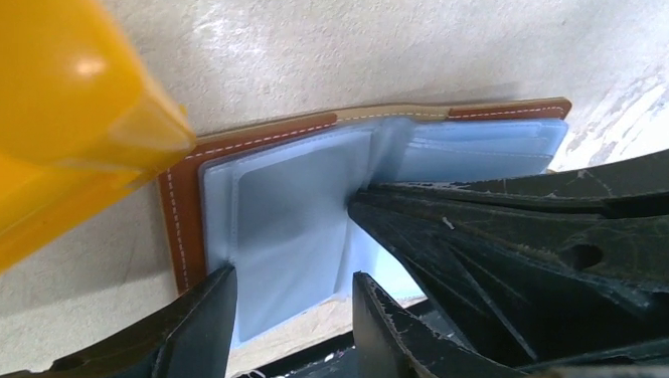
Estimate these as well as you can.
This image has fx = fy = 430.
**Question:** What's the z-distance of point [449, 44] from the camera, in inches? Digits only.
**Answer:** 5.9

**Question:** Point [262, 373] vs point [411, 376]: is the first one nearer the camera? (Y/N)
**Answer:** N.

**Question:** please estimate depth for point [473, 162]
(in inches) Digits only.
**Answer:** 7.2

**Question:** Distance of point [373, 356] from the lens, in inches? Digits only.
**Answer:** 3.6

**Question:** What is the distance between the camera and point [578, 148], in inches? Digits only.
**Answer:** 10.1

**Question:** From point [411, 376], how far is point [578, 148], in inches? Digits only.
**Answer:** 9.3

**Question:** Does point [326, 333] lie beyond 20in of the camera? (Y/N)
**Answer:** N.

